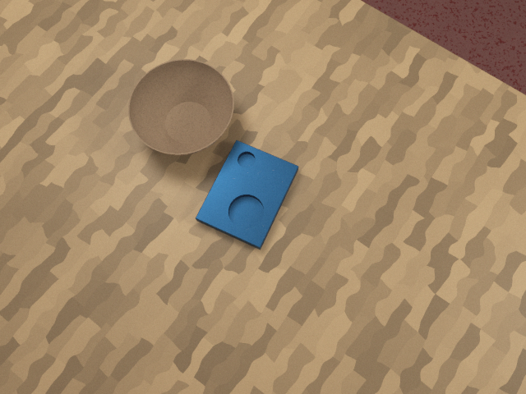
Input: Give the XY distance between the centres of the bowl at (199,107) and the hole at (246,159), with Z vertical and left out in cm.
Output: 6.8 centimeters
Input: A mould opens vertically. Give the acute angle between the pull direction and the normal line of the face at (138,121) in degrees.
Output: 61°
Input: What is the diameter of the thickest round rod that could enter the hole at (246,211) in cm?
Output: 3.0 centimeters
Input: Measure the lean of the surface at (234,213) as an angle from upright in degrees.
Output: 89°
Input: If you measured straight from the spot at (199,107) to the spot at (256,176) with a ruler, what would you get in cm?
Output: 8.9 centimeters
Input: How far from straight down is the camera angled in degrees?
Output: 17°
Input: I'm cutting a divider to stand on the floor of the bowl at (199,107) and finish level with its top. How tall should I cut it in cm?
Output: 3.3 centimeters
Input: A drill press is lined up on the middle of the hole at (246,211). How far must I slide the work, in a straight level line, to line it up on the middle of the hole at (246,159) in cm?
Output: 4.7 centimeters
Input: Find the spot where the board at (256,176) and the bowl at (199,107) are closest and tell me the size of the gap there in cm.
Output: 1.6 centimeters
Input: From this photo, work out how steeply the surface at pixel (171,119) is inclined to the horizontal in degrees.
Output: 0°
